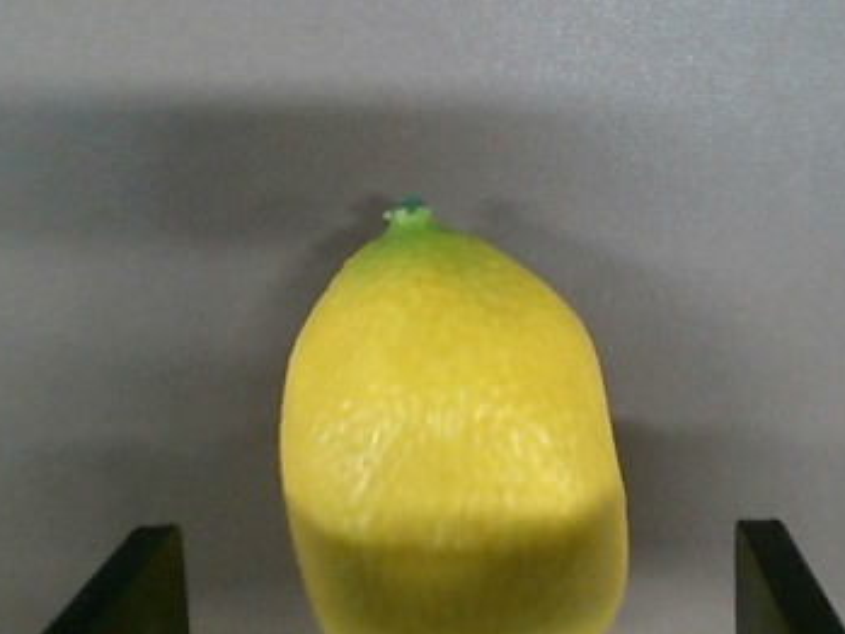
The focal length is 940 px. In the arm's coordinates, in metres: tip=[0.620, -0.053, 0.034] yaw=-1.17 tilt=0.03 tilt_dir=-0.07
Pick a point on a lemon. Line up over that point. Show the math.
Lemon: at (451, 468)
Spot straight below the gripper: (461, 535)
Offset right in the picture ~ 0.000 m
Offset up in the picture ~ 0.017 m
Picture right, in the arm's axes = (cos(yaw), sin(yaw)) = (cos(-1.17), sin(-1.17)) = (0.390, -0.921)
Picture up, in the arm's axes = (-sin(yaw), cos(yaw)) = (0.921, 0.390)
Move = offset right * picture right + offset up * picture up = 0.000 * (0.390, -0.921) + 0.017 * (0.921, 0.390) = (0.016, 0.007) m
Goal = tip + move = (0.620, -0.053) + (0.016, 0.007) = (0.636, -0.046) m
Distance to move = sqrt(0.016**2 + 0.007**2) = 0.017 m
Lined up before the move (within 0.02 m)? 0.017 < 0.02, so yes
